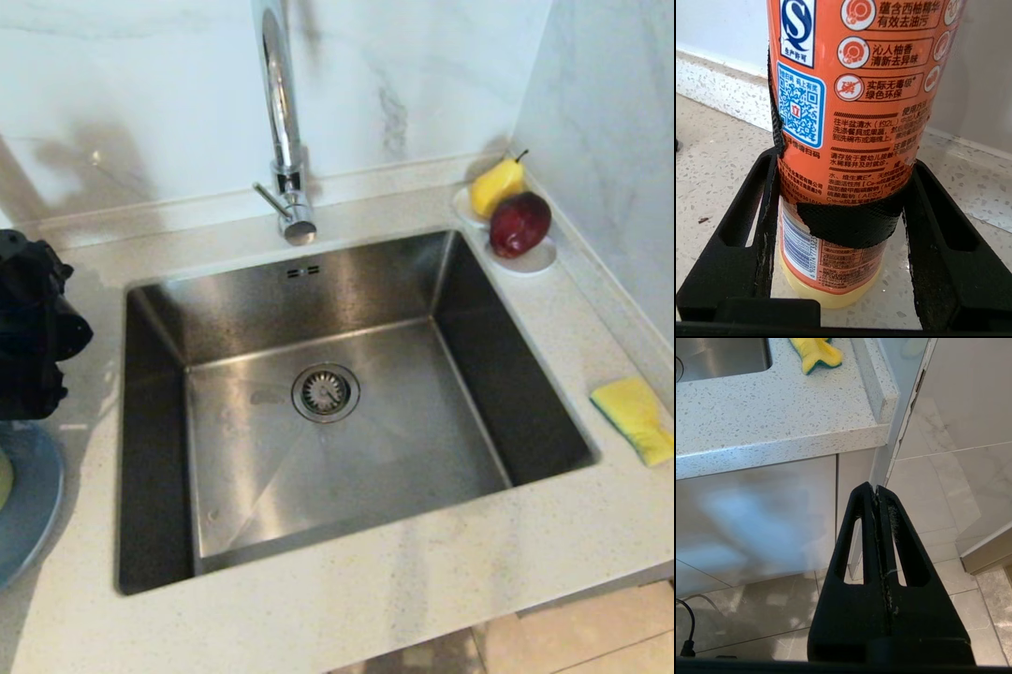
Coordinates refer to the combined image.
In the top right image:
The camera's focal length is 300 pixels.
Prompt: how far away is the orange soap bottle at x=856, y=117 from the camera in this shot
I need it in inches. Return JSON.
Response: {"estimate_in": 3.4}

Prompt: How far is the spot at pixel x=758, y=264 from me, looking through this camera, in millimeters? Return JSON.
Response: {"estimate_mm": 81}

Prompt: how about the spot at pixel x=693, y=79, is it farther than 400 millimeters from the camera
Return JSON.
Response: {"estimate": false}

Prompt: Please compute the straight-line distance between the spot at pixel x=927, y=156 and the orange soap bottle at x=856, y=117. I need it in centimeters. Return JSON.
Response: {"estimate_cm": 13.2}

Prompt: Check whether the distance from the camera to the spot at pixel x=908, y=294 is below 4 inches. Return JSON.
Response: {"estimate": false}

